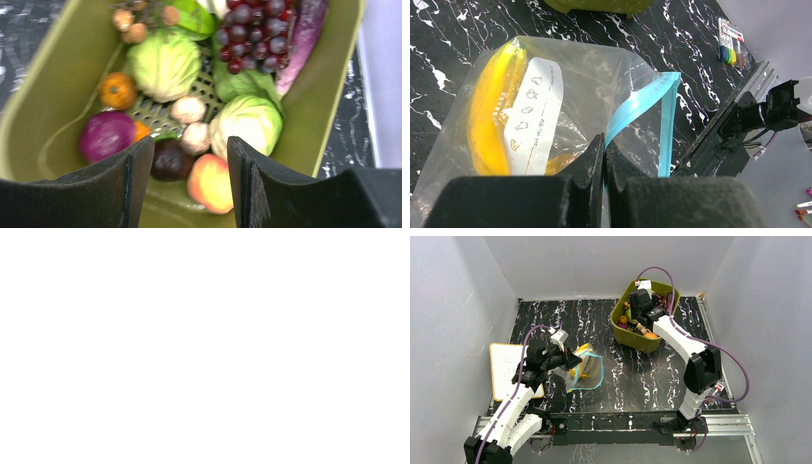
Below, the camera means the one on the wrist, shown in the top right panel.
What's the distance between the spot at pixel 796,98 and the bag at pixel 585,76? Roughly is fine.
41 centimeters.
Quick one: depth of the spot at pixel 607,70? Roughly is fine.
40 centimeters.
For the spot at pixel 776,36 and the spot at pixel 638,155, how much farther from the camera is the first? Roughly is fine.
23 centimeters.
Need to know if the bag at pixel 585,76 is further from the camera than the spot at pixel 754,116.
Nope.
depth check: the spot at pixel 463,211 vs the spot at pixel 796,98, which is farther
The spot at pixel 796,98.
